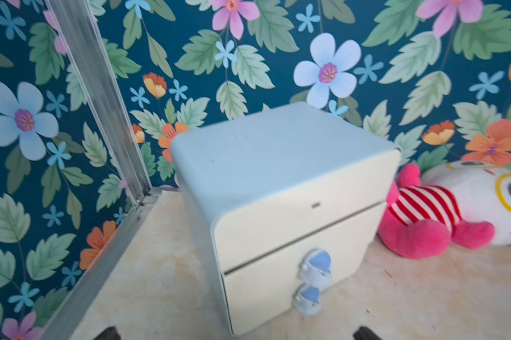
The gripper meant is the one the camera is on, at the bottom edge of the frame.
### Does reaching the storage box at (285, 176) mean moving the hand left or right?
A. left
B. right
B.

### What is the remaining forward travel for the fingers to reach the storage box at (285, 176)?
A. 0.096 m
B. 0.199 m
A.

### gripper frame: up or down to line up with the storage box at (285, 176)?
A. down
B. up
B.

